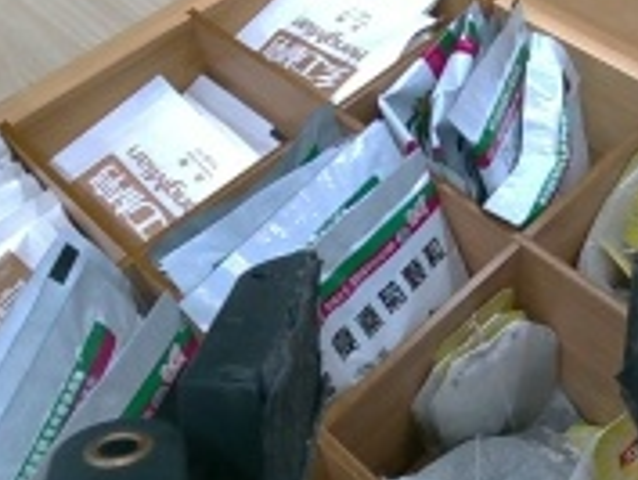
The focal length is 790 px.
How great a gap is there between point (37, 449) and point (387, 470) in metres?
0.08

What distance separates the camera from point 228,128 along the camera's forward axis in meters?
0.27

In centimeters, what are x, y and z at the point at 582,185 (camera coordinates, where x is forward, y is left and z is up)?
(19.9, -6.9, 1.4)

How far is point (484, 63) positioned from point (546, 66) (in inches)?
0.75

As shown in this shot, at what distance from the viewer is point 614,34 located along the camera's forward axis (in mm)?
233

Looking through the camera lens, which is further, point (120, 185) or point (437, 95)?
point (120, 185)

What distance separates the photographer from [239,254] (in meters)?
0.19

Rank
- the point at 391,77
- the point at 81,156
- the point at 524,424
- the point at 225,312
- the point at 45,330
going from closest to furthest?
the point at 225,312 → the point at 45,330 → the point at 524,424 → the point at 391,77 → the point at 81,156

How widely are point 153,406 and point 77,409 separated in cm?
1.7

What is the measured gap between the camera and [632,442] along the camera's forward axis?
15.7cm

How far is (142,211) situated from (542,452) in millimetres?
137

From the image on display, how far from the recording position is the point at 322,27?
0.27 metres

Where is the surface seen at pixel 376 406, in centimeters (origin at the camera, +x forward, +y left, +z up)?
(18.0, -1.4, -3.8)

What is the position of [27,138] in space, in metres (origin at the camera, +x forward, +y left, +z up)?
(0.247, 0.087, 0.030)

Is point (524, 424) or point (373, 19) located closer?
point (524, 424)

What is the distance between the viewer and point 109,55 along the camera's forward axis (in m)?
0.26

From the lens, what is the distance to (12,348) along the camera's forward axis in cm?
17.6

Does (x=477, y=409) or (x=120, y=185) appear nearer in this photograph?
(x=477, y=409)

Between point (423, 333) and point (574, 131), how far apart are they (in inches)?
3.25

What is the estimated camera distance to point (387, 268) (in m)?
0.20

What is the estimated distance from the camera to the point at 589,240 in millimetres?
215

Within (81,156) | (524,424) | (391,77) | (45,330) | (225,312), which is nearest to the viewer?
(225,312)

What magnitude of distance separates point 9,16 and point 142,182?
0.20 m
